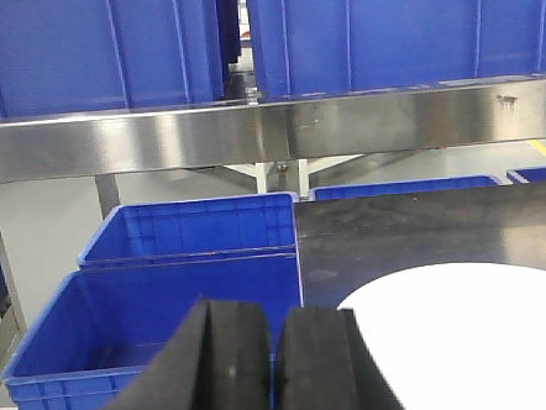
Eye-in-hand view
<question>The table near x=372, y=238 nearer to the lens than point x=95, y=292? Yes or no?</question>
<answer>yes</answer>
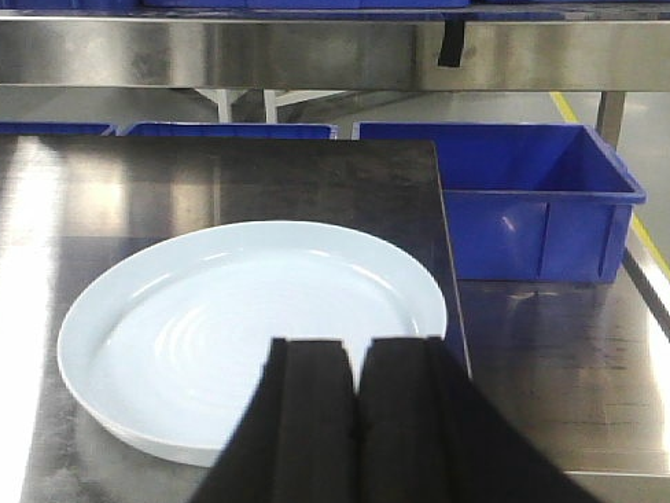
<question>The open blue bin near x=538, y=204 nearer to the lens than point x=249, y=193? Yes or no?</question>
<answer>no</answer>
